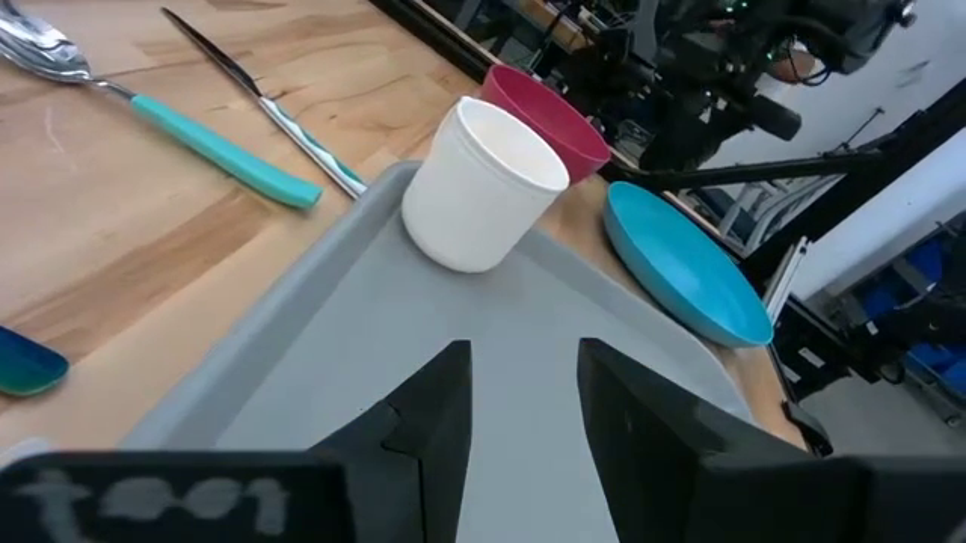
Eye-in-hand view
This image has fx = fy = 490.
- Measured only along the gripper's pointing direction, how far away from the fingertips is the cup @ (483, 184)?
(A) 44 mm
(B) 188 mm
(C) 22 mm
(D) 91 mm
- B
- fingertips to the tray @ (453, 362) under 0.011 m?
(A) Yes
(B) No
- B
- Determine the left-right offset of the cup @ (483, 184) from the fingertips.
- 12 mm to the left
